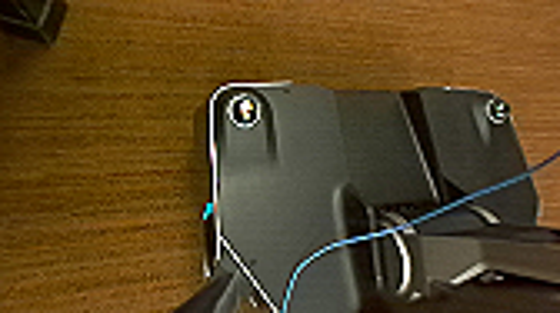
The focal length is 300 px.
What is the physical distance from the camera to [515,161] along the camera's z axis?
2.062ft

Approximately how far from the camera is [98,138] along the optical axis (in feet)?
2.361

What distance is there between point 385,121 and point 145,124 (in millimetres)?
546

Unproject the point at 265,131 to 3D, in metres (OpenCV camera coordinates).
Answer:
(-0.025, -0.042, 0.497)

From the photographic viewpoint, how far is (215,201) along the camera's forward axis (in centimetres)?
45.0

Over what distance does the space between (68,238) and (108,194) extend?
117 millimetres

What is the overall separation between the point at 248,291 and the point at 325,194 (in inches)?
7.25

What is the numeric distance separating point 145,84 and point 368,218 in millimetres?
600

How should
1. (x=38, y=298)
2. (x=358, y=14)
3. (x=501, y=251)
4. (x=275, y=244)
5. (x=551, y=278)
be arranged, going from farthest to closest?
(x=358, y=14) > (x=38, y=298) > (x=275, y=244) > (x=501, y=251) > (x=551, y=278)

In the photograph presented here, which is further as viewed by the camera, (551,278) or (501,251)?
(501,251)

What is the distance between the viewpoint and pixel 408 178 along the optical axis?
579mm

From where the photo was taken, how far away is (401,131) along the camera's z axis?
2.029ft

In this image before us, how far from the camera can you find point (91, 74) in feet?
2.333

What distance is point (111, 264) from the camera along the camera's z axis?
669mm

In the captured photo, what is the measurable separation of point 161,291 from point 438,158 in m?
0.647

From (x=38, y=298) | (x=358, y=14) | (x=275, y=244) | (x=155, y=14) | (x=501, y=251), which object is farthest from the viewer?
(x=358, y=14)

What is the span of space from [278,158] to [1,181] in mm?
600

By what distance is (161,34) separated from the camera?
74.7 cm

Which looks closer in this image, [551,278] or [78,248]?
[551,278]

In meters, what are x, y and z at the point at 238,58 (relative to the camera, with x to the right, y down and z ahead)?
(-0.106, -0.252, 0.771)

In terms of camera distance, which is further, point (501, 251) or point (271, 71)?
point (271, 71)

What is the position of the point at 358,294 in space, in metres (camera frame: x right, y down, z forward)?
(0.115, 0.203, 0.444)

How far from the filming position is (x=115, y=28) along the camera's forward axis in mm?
722
